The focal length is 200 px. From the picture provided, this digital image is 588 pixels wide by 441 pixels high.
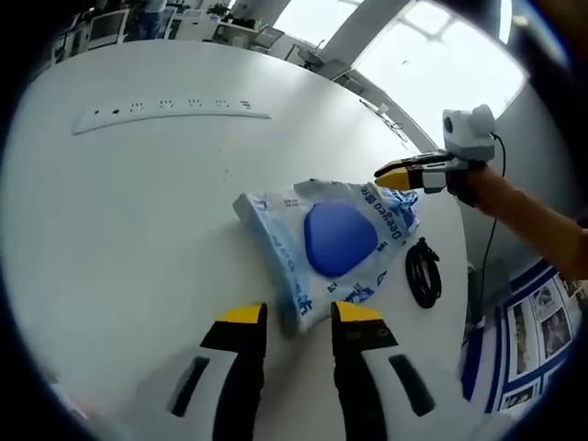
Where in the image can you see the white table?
(119, 210)

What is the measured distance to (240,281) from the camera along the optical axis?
0.413ft

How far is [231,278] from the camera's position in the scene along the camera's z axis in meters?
0.12

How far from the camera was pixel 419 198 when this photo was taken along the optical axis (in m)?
0.47

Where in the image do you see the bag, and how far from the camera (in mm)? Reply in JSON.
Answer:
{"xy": [335, 244], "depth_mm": 177}

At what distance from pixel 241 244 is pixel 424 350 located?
0.27m

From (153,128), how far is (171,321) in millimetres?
190

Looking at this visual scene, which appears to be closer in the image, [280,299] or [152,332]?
[152,332]

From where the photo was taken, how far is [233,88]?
0.28m

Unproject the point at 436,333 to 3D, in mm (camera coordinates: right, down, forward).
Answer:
(219, 185, 208)

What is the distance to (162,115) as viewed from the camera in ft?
0.53

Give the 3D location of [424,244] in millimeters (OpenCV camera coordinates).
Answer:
(217, 47, 286)

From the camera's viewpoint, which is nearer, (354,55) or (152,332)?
(152,332)

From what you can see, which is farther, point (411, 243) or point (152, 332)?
point (411, 243)

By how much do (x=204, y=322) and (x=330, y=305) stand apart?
9.4 cm

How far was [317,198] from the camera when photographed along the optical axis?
0.656ft

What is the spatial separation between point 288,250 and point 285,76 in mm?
582

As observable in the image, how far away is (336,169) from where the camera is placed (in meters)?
0.28

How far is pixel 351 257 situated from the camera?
18.0cm
